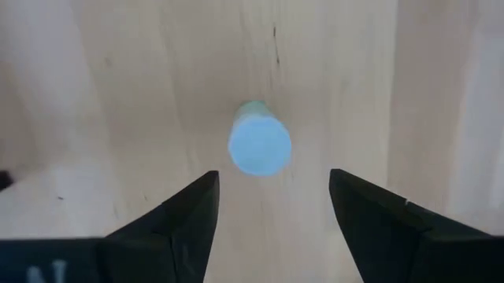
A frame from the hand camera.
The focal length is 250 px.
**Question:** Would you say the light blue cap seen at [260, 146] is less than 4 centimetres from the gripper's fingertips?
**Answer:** Yep

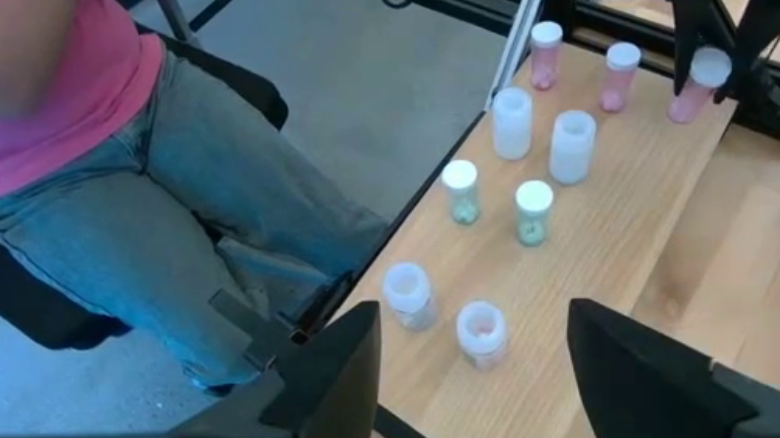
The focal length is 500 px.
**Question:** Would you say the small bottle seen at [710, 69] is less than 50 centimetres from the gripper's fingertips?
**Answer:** Yep

